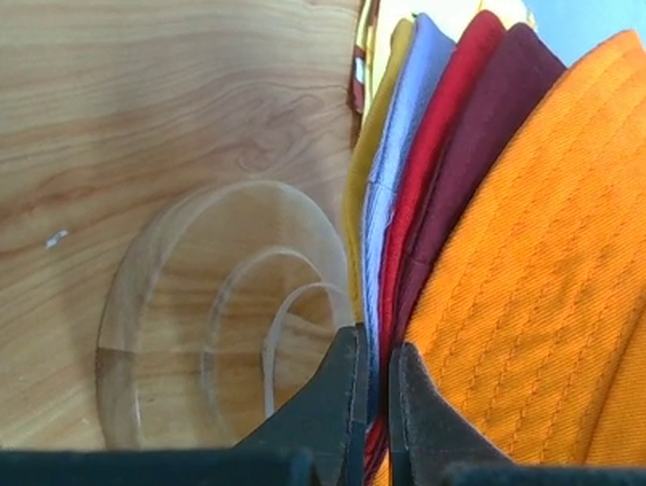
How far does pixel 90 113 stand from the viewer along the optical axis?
0.769 ft

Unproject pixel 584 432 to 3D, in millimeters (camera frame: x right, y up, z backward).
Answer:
(65, -47, -149)

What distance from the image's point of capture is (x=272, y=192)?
307mm

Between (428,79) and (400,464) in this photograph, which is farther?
(428,79)

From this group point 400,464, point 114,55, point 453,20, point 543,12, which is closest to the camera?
point 400,464

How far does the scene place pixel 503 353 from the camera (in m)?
0.146

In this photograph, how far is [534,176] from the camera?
6.07 inches

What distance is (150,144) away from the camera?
0.257 meters

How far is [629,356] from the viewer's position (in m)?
0.153

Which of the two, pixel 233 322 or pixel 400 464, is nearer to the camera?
pixel 400 464

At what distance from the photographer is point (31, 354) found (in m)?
0.216

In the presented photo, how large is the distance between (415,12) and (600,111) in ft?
0.944

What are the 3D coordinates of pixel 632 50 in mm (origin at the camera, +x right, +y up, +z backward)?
(89, 55, -174)

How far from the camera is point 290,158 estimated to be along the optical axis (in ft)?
1.099

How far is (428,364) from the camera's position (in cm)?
14.0

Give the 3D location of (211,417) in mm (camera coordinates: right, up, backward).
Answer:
(-45, -71, -258)

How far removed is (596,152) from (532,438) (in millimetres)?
77

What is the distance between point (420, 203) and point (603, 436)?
7.3cm

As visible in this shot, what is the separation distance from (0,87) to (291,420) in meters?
0.168

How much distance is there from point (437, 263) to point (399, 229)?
12mm

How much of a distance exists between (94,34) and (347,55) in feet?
0.584

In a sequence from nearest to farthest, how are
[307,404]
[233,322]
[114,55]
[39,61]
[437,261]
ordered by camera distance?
[307,404], [437,261], [39,61], [114,55], [233,322]

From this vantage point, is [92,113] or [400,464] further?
[92,113]
